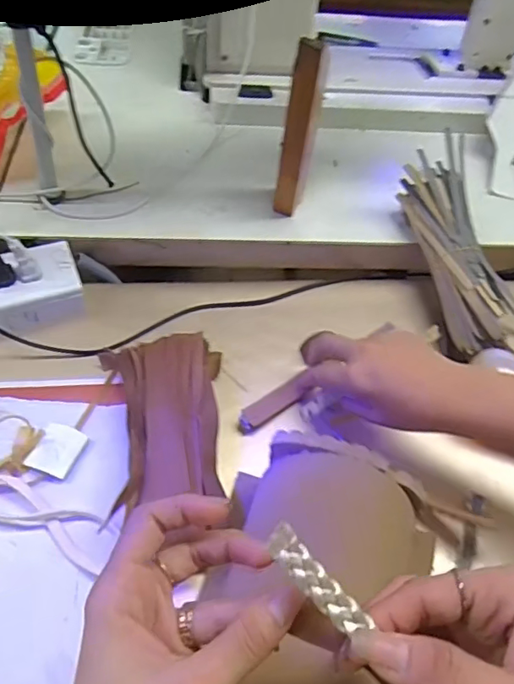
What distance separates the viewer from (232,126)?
26.25 inches

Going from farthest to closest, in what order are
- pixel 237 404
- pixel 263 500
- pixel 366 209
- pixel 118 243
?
pixel 366 209 > pixel 118 243 > pixel 237 404 > pixel 263 500

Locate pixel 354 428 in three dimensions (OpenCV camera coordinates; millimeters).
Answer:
(90, 80, 498)

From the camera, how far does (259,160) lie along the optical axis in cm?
63.9

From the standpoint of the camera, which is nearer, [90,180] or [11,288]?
[11,288]

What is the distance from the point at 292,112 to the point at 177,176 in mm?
190

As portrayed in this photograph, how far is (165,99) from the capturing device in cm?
71.9

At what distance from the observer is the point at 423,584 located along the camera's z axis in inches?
9.01

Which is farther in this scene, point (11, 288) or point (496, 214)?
point (496, 214)

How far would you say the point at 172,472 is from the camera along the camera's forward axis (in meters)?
0.402

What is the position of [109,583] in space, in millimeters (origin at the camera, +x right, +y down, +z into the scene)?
(-63, 103, 230)

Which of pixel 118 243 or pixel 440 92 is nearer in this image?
pixel 118 243

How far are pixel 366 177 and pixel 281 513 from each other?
0.421 m

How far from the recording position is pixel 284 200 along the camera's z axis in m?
0.580

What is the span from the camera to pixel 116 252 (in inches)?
22.21

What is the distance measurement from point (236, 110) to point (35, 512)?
50.3 cm

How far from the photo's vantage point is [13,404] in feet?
1.551

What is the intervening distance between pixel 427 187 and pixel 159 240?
11.12 inches

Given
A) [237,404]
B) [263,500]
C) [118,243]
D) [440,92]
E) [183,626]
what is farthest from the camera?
[440,92]

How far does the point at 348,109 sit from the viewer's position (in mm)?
702

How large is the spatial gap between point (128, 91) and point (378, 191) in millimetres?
365

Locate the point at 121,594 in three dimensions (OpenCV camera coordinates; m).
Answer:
(-0.057, 0.106, 0.226)

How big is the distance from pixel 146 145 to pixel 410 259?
343 mm
